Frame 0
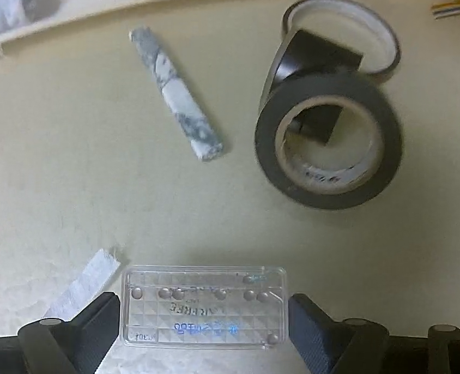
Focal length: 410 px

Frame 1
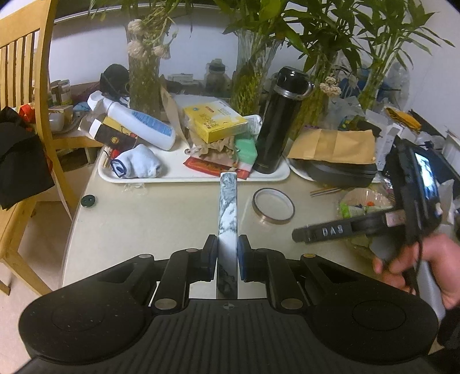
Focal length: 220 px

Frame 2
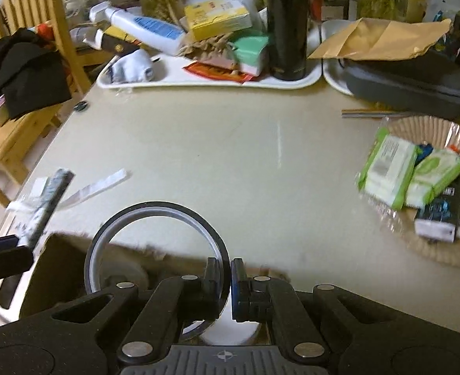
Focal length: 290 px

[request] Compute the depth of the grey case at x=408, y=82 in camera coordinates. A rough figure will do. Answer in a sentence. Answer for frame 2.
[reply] The camera is separated from the grey case at x=408, y=82 by 0.33 m.
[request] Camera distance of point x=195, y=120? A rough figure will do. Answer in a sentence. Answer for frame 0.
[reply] The scene depth at point x=195, y=120 is 0.23 m.
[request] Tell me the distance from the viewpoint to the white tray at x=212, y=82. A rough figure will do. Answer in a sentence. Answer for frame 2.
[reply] The scene depth at the white tray at x=212, y=82 is 0.45 m.
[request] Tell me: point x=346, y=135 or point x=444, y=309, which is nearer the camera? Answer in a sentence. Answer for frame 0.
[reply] From the camera's viewpoint, the closer of point x=346, y=135 and point x=444, y=309 is point x=444, y=309.
